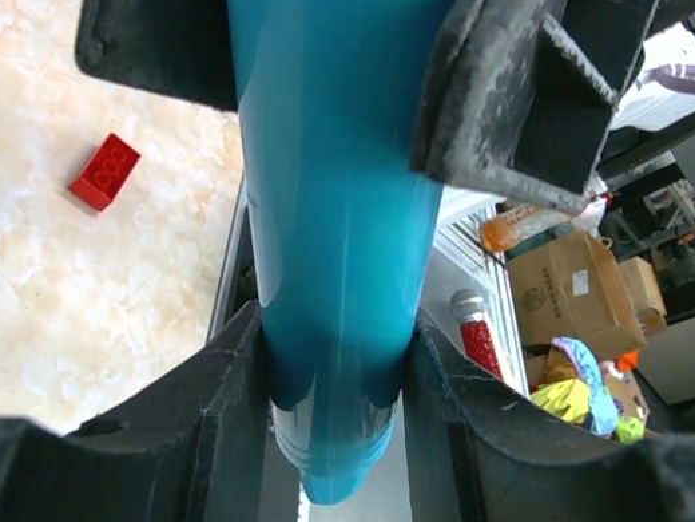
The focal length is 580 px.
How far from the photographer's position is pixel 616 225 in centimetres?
449.2

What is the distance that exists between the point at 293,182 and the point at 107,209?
43.5 cm

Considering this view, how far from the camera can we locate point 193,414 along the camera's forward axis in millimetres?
80

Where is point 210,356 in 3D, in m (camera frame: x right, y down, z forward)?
(-0.025, 0.018, 0.106)

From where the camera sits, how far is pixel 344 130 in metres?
0.078

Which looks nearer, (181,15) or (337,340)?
(181,15)

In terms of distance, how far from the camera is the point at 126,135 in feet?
1.718

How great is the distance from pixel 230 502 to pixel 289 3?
0.071m

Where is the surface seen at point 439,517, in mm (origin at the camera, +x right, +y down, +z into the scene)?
(14, 39, 89)

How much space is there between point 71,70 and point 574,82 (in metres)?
0.514

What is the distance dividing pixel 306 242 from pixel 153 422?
0.035 meters

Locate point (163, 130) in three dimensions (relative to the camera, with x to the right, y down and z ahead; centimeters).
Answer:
(-18.3, -12.9, 56.4)

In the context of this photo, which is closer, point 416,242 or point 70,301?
point 416,242

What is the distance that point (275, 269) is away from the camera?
10.2 cm

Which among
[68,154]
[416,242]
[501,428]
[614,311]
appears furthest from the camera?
[614,311]

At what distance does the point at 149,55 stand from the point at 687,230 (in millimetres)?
5205

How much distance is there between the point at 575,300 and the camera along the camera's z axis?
116.19 inches

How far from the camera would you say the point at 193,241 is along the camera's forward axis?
0.535 m

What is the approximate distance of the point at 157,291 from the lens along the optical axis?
480mm

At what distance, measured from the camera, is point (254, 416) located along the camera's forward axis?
0.110m

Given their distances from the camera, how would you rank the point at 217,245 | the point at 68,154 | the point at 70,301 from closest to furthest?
1. the point at 70,301
2. the point at 68,154
3. the point at 217,245

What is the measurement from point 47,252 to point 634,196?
4.651 metres

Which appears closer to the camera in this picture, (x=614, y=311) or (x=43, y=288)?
(x=43, y=288)
